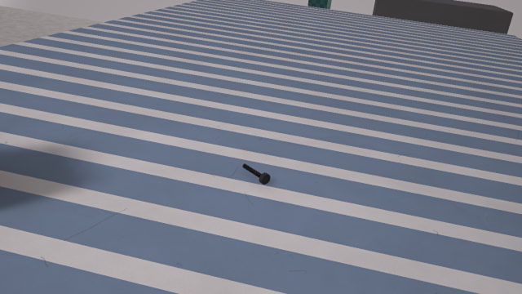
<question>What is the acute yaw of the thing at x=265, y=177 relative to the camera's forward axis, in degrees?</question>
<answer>44</answer>
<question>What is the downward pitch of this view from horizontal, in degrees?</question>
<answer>23</answer>
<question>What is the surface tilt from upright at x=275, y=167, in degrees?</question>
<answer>90</answer>
